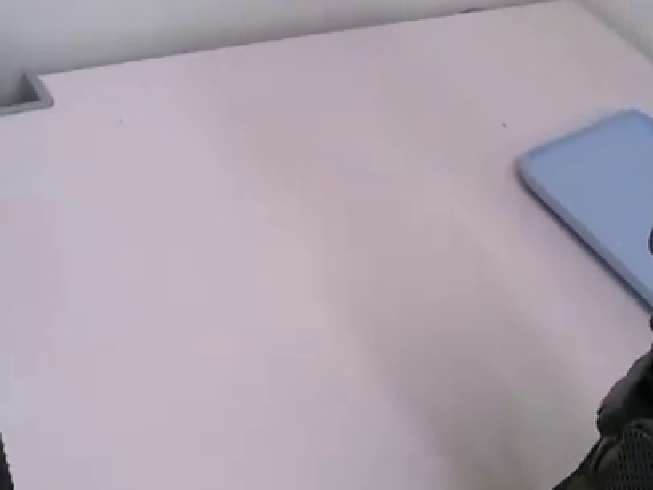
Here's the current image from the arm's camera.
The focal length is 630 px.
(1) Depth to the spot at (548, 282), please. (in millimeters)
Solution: 475 mm, roughly.
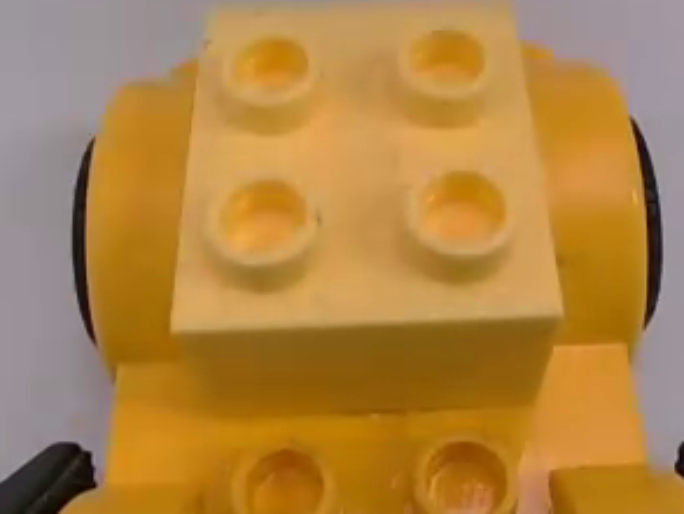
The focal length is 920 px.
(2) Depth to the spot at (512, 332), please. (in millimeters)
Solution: 76 mm, roughly.
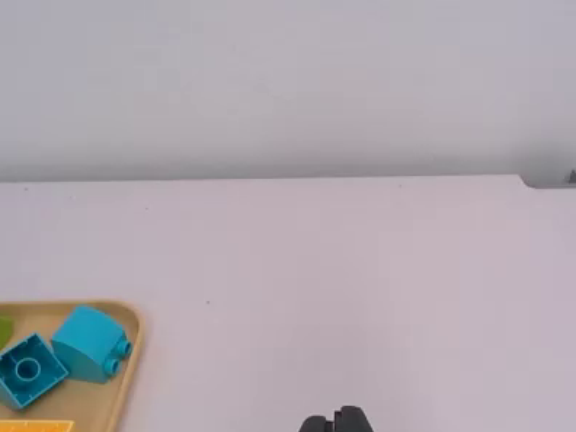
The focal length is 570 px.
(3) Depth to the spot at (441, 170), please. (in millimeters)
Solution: 588 mm, roughly.
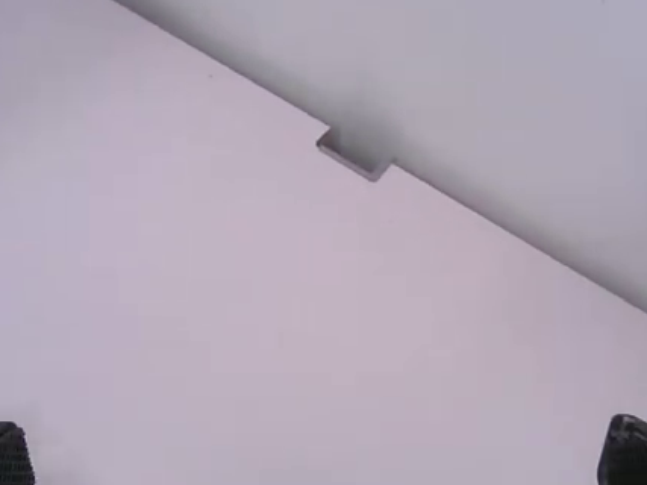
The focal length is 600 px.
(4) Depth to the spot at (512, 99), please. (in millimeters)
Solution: 449 mm, roughly.
